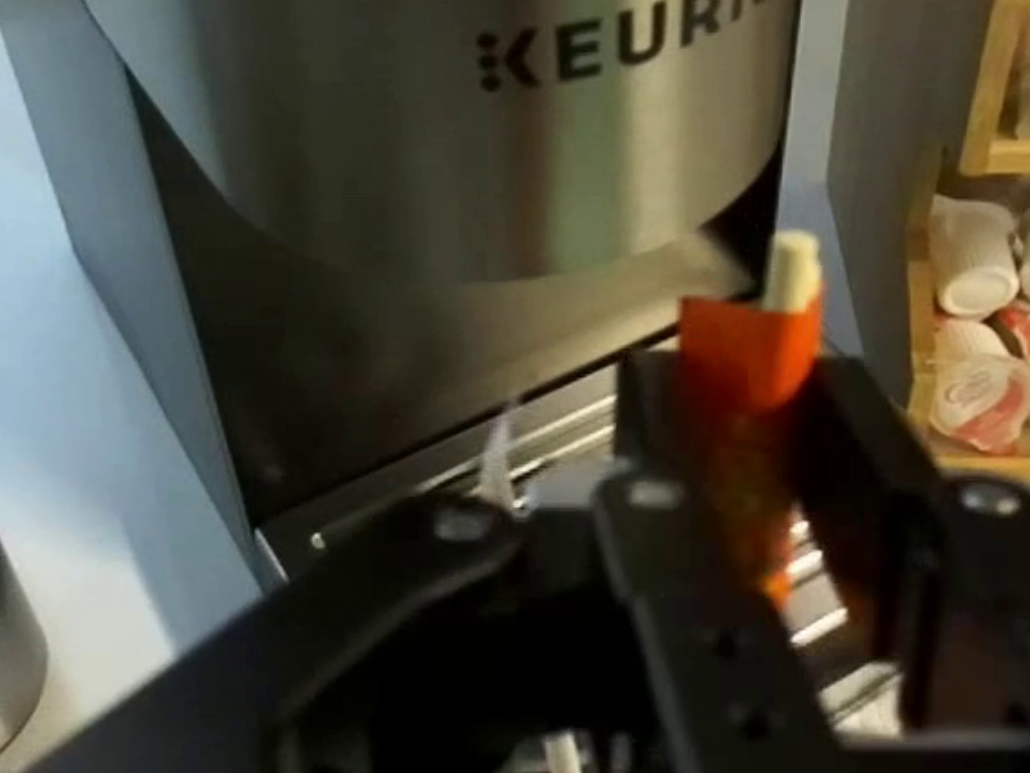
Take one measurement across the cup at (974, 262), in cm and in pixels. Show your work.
Physical size ~ 4.1 cm
Edges: (970, 200), (979, 317)
Size in pixels = sqrt((979 - 970)**2 + (317 - 200)**2) = 117 px
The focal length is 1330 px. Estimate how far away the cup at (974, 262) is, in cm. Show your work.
Distance from the camera = focal length * physical size / size in pixels = 1330 * 4.1 / 117 = 46.6 cm
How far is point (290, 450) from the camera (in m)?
0.39
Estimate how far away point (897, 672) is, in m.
0.14
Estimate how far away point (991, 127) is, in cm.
36.4
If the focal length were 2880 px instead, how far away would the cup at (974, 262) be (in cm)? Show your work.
Distance from the camera = focal length * physical size / size in pixels = 2880 * 4.1 / 117 = 100.9 cm
